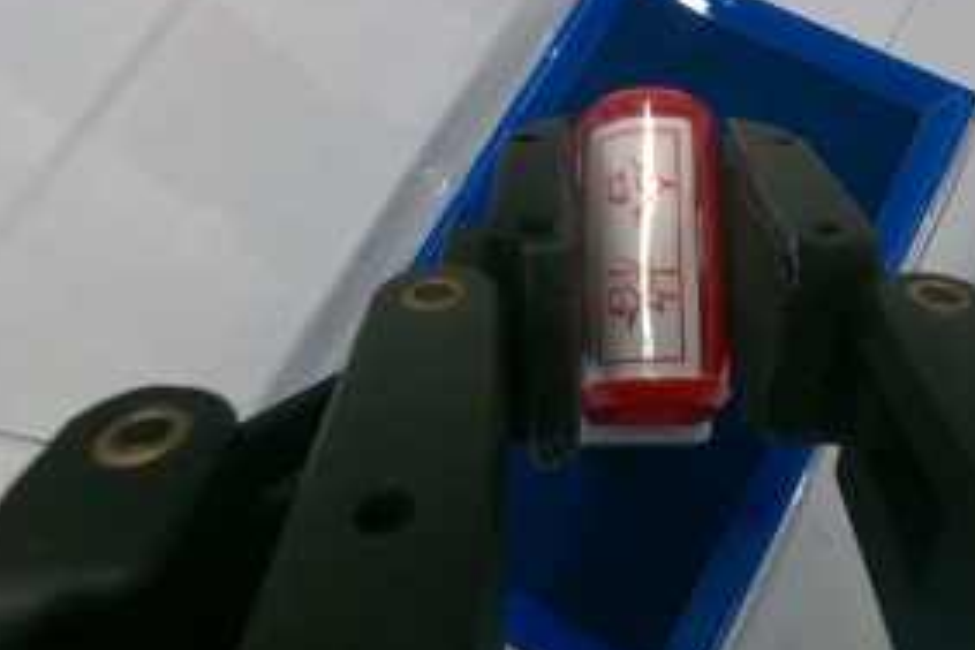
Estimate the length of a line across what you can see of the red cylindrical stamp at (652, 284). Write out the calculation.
True size ~ 4.8 cm
Endpoints: (647, 88), (656, 423)
Size in the image = sqrt((656 - 647)**2 + (423 - 88)**2) = 335 px
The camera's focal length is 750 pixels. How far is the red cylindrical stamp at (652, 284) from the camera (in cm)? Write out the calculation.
Distance = focal length * true size / size in the image = 750 * 4.8 / 335 = 10.7 cm
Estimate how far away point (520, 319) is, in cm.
8.5
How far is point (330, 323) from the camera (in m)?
0.16
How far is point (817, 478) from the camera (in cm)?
14.6
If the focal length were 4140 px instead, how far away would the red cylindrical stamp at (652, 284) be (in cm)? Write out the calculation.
Distance = focal length * true size / size in the image = 4140 * 4.8 / 335 = 59.3 cm
